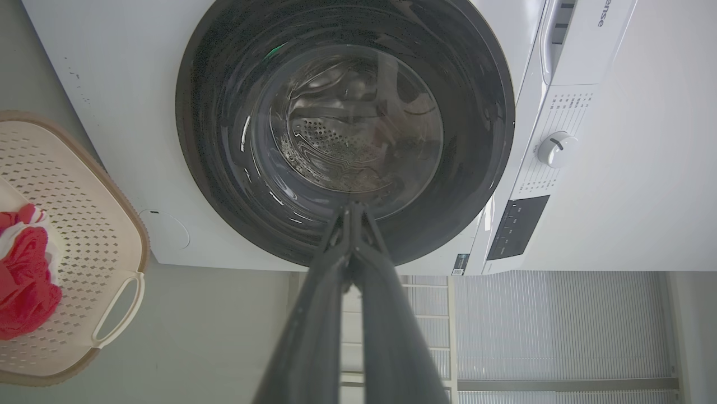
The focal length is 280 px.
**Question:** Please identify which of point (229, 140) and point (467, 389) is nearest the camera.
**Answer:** Point (229, 140).

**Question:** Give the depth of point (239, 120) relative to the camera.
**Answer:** 42.5 cm.

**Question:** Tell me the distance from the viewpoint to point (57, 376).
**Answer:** 30.6 cm.

